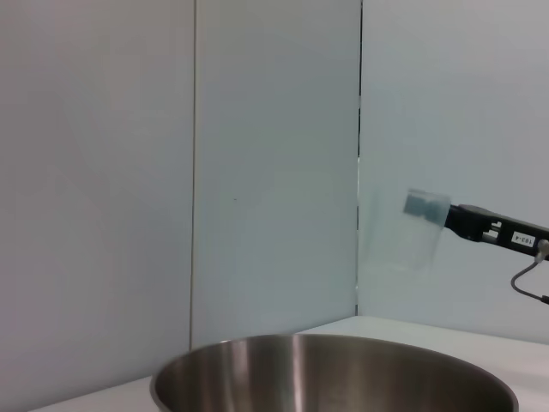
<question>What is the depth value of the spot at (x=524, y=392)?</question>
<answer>~557 mm</answer>
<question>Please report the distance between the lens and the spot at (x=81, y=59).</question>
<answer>~526 mm</answer>
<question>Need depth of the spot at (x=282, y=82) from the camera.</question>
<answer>~778 mm</answer>
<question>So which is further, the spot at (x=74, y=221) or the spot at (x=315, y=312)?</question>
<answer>the spot at (x=315, y=312)</answer>
